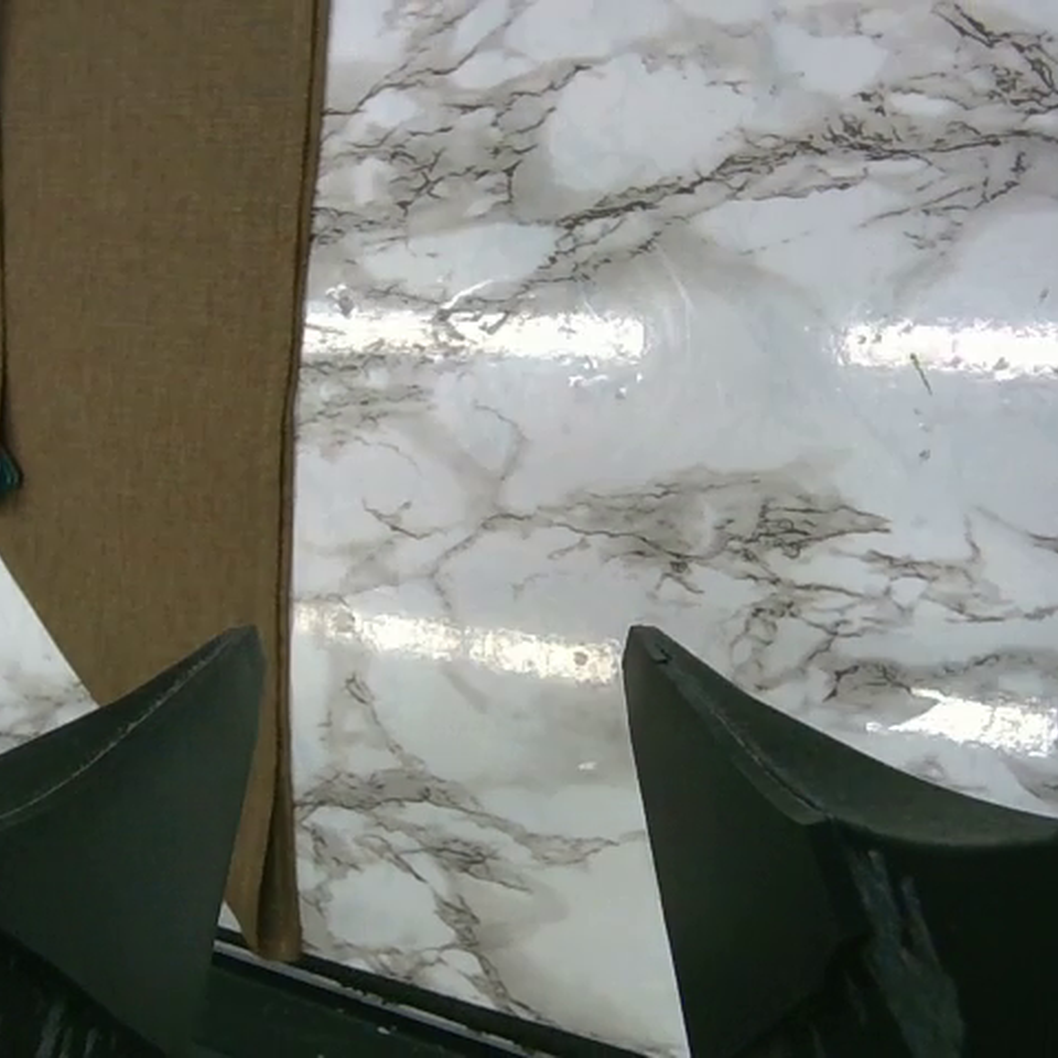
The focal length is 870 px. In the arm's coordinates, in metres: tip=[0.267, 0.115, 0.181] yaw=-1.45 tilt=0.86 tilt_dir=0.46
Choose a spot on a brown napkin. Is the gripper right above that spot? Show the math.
Brown napkin: pixel (36, 203)
Going straight down, the gripper lands at: (631, 554)
Gap right in the image ≈ -0.259 m
Gap up in the image ≈ 0.149 m
Image right, in the arm's axes = (cos(yaw), sin(yaw)) = (cos(-1.45), sin(-1.45)) = (0.121, -0.993)
Image up, in the arm's axes = (-sin(yaw), cos(yaw)) = (0.993, 0.121)
Move = gap right × image right + gap up × image up = -0.259 × (0.121, -0.993) + 0.149 × (0.993, 0.121) = (0.117, 0.275) m
Goal = tip + move = (0.267, 0.115) + (0.117, 0.275) = (0.384, 0.390) m
Distance to move = √(0.117² + 0.275²) = 0.299 m
Lined up (within 0.02 m)? 0.299 ≥ 0.02, so no
